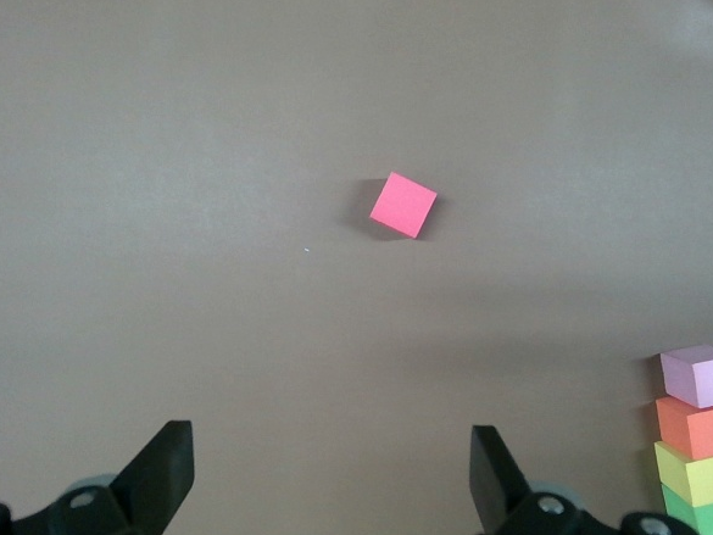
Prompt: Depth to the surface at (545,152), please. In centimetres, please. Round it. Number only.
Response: 61

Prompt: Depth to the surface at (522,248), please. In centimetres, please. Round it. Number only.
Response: 62

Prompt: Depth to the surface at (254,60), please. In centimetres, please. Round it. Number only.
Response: 60

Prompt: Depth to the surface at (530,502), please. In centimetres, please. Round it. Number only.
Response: 11

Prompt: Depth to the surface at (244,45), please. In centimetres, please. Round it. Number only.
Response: 60

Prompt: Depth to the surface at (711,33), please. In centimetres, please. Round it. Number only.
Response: 61

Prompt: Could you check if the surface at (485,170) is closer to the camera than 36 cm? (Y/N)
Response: N

